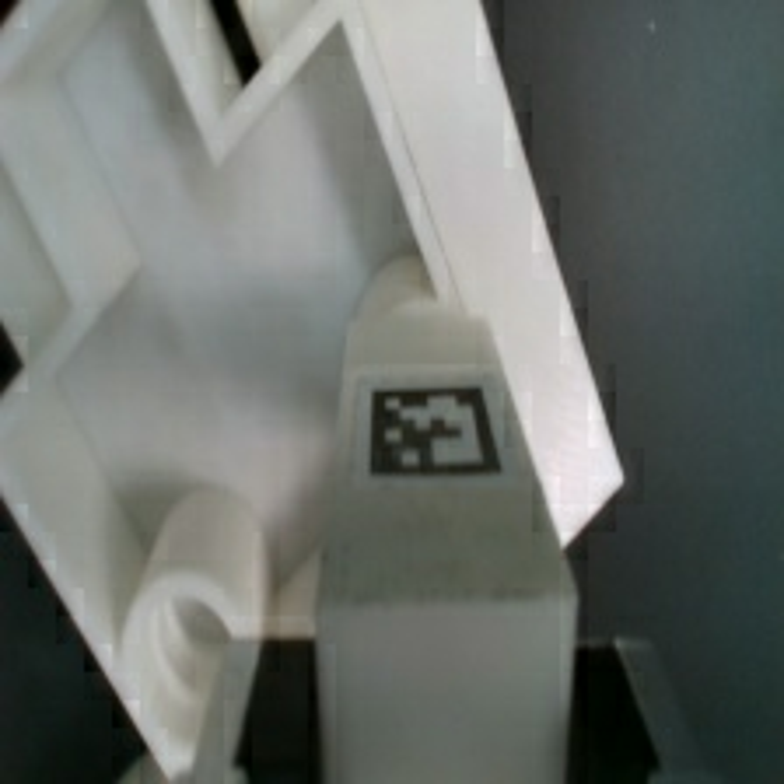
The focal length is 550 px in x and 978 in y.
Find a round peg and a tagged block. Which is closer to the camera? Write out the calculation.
Round peg: pixel (194, 624), depth ~ 16.3 cm
Tagged block: pixel (439, 526), depth ~ 7.4 cm
Depths: 7.4 < 16.3
Answer: tagged block
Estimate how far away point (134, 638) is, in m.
0.139
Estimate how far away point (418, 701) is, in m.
0.068
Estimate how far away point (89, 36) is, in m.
0.133
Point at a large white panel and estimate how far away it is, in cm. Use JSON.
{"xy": [316, 211], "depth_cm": 14.6}
